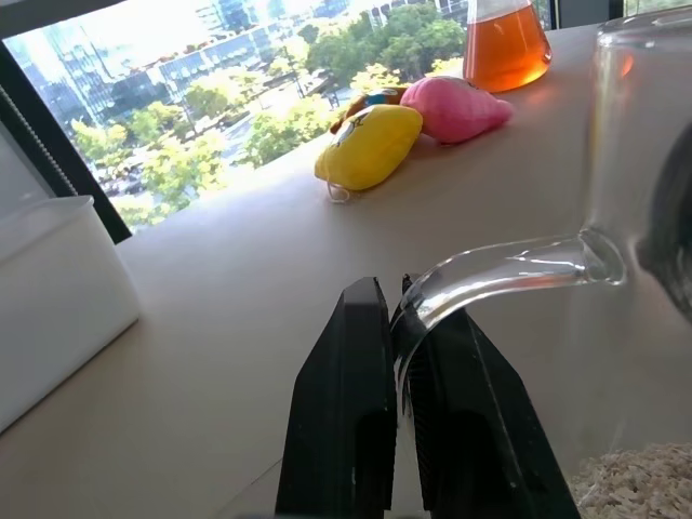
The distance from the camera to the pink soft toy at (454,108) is 14.6 in.
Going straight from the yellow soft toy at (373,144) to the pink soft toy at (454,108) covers 3.1 in.
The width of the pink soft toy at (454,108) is 2.2 in.
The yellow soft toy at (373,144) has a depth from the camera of 14.1 in.
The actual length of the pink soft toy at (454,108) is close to 3.1 in.
